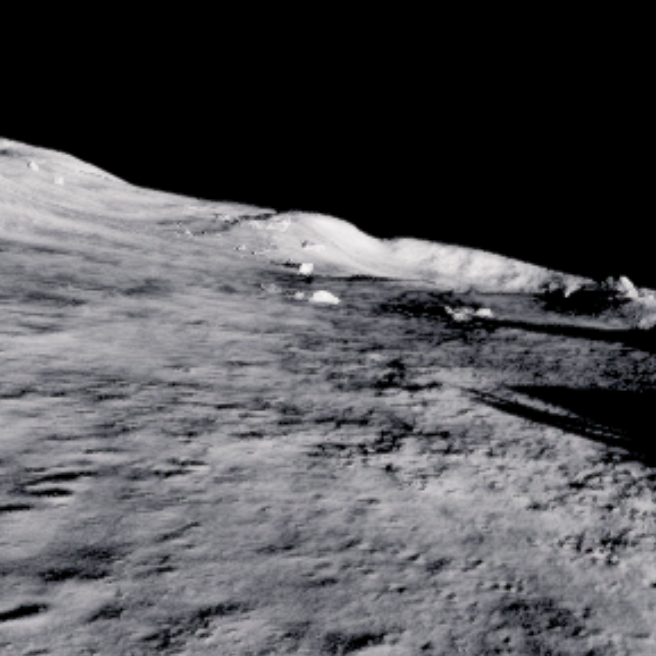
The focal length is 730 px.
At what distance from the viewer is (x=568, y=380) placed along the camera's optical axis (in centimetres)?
4557

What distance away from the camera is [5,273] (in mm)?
47491

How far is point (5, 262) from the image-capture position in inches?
2099

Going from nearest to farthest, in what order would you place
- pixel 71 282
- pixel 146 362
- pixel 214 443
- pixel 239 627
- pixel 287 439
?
pixel 239 627 < pixel 214 443 < pixel 287 439 < pixel 146 362 < pixel 71 282

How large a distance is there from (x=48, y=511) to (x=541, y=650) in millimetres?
9431

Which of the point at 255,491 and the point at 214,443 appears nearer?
the point at 255,491

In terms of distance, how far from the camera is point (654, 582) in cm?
1725

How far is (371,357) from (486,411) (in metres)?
11.7

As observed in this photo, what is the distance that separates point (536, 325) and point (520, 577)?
60401 mm

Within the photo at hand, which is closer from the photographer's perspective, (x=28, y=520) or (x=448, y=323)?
(x=28, y=520)

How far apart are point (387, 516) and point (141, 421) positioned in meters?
7.99

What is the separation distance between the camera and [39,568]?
13032 mm

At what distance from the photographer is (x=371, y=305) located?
7774 centimetres

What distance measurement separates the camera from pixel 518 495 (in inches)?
872

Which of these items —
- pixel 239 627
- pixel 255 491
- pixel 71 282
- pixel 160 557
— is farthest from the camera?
pixel 71 282

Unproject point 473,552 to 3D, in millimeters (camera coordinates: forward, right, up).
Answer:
(17053, 3433, -5053)

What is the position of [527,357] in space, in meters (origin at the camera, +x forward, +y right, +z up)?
(53.02, 15.03, -2.12)

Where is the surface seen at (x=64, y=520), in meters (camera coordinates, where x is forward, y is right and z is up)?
(14.91, -4.71, -3.46)

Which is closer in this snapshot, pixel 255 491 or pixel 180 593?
pixel 180 593

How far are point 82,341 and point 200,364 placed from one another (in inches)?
187

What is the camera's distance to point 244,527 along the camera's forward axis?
1610 centimetres

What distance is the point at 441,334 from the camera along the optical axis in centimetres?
6083

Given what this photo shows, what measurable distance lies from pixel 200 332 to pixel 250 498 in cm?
2366
